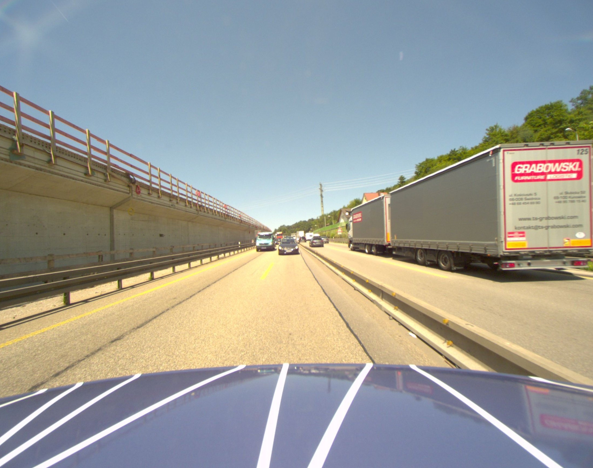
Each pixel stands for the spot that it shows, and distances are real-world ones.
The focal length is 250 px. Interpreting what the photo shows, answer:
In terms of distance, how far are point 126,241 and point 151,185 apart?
373 cm

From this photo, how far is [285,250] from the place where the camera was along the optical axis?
21.3 metres

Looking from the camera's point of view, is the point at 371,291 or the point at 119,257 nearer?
the point at 371,291

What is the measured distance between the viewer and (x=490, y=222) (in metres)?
7.67

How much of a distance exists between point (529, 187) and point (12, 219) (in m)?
15.8

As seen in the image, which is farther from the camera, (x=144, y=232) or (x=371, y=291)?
(x=144, y=232)

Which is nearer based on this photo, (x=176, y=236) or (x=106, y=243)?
(x=106, y=243)

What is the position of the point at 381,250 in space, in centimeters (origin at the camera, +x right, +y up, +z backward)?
(568, -115, -1689)

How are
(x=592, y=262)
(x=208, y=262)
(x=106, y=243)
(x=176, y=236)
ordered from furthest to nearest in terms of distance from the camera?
(x=176, y=236)
(x=208, y=262)
(x=106, y=243)
(x=592, y=262)

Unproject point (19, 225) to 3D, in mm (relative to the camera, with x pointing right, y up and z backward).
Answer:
(-9921, 306, -8395)

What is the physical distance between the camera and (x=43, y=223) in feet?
30.4

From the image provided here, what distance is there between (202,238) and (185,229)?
442 centimetres

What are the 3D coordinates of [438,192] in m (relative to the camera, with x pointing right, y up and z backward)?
(5.64, 1.64, -10.21)

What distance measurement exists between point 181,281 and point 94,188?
5.66m

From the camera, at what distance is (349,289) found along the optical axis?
7.84 m

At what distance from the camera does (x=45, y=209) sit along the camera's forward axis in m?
9.40

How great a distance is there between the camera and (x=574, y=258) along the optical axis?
6249mm

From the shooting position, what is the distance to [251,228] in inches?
2166

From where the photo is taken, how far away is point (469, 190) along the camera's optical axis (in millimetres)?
8595

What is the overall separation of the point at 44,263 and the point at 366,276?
11.4 m

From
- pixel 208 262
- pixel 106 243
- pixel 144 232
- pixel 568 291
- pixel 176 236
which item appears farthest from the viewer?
pixel 176 236

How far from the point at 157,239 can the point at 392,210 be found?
51.7ft

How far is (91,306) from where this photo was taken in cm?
637
